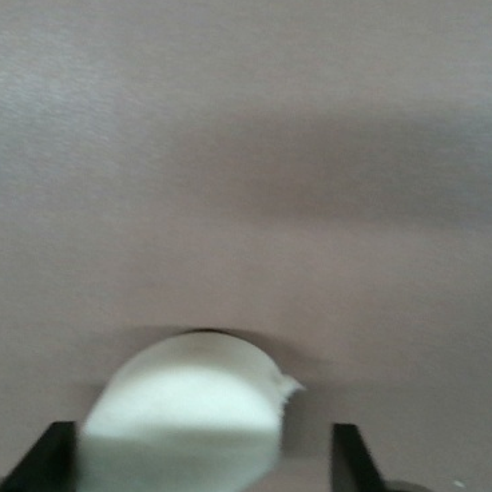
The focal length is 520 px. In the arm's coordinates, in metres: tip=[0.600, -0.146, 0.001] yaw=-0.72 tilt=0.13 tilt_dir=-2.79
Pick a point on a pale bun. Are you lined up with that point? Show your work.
Pale bun: pixel (185, 440)
Where the gripper would land: (202, 461)
Error right in the picture ≈ 0.000 m
Error up in the picture ≈ 0.027 m
Picture right, in the arm's axes = (cos(yaw), sin(yaw)) = (cos(-0.72), sin(-0.72)) = (0.752, -0.659)
Picture up, in the arm's axes = (-sin(yaw), cos(yaw)) = (0.659, 0.752)
Move = error right * picture right + error up * picture up = 0.000 * (0.752, -0.659) + 0.027 * (0.659, 0.752) = (0.018, 0.020) m
Goal = tip + move = (0.600, -0.146) + (0.018, 0.020) = (0.618, -0.126) m
Length of the move = sqrt(0.018^2 + 0.020^2) = 0.027 m
Lined up (within 0.02 m)? 0.027 >= 0.02, so no
